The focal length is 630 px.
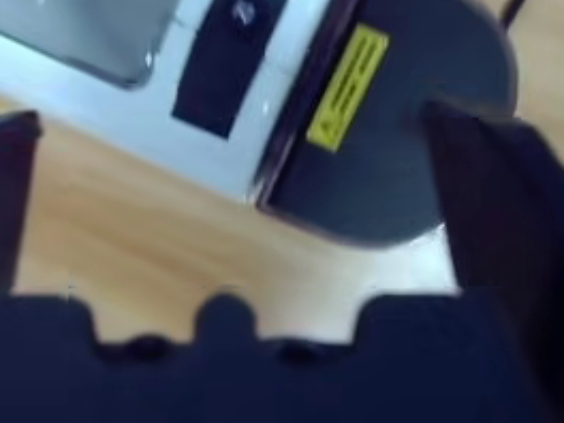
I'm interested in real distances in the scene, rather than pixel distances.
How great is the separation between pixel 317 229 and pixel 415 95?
6.1 cm

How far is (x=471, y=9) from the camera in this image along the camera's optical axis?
224 mm

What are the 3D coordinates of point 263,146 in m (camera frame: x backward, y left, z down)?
(-0.192, 0.006, -0.020)

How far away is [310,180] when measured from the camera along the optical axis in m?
0.24

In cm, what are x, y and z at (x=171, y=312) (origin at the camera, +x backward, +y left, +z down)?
(-43.3, 7.5, 6.8)

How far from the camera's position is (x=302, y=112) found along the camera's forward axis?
23.6 cm

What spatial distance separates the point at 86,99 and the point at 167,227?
0.764 feet

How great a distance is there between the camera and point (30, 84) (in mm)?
198

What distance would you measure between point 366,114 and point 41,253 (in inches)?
11.38

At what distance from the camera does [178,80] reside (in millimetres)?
184

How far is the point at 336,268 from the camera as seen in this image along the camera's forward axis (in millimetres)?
418

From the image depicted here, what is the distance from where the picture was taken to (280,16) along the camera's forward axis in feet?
0.58

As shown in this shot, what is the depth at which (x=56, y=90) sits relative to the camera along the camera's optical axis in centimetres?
19.6

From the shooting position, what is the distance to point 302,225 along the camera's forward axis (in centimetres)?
24.5

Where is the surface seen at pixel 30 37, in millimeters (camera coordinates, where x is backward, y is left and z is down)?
(-189, 78, -54)

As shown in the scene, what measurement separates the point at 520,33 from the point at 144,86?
0.910ft
